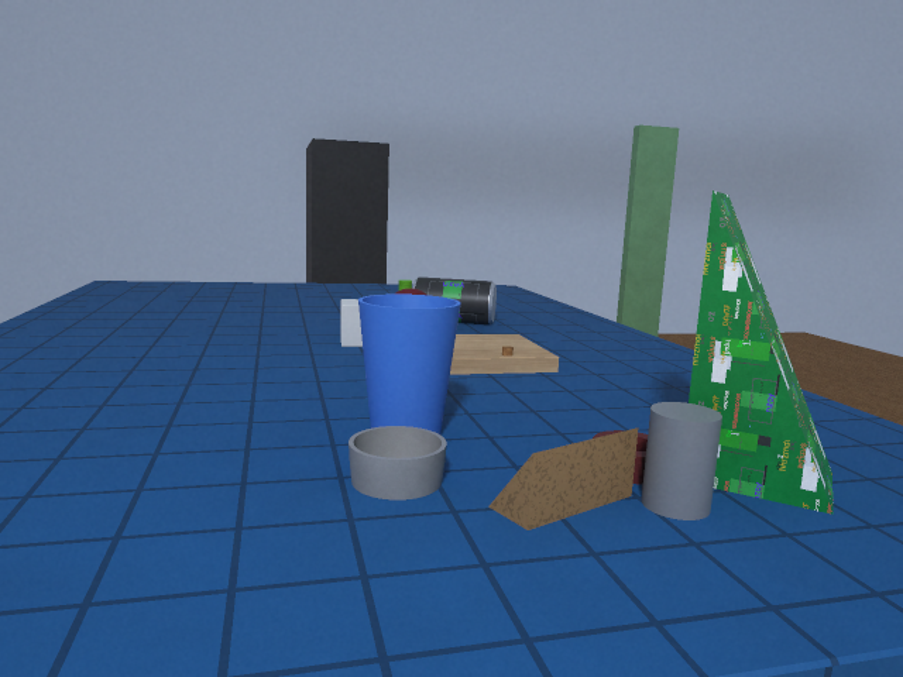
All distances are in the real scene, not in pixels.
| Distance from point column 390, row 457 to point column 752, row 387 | 23.8 cm |
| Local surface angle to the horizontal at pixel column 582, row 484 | 90 degrees |
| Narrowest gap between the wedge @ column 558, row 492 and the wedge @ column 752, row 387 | 4.8 cm |
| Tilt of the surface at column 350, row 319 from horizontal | 90 degrees |
